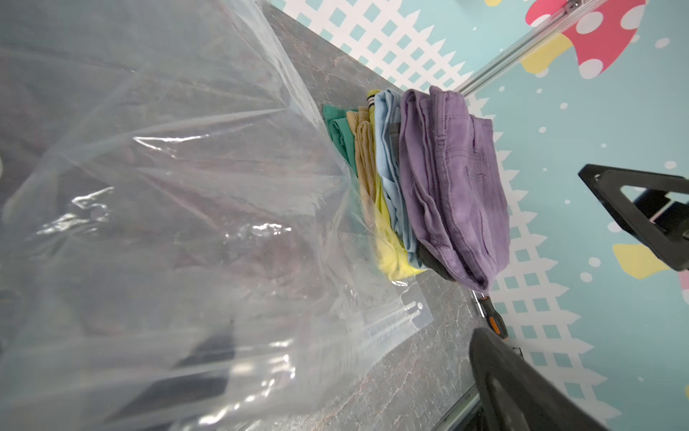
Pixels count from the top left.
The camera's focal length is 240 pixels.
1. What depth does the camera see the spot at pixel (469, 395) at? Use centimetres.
Somewhere near 43.8 centimetres.
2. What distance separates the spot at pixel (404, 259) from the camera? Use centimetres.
Its depth is about 34.1 centimetres.
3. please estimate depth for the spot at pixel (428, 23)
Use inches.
That's 23.1 inches.
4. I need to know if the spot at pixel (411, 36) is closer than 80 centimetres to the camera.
yes
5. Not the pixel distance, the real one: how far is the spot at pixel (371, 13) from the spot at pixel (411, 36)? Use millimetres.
The distance is about 129 millimetres.
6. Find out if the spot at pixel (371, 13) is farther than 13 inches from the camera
yes
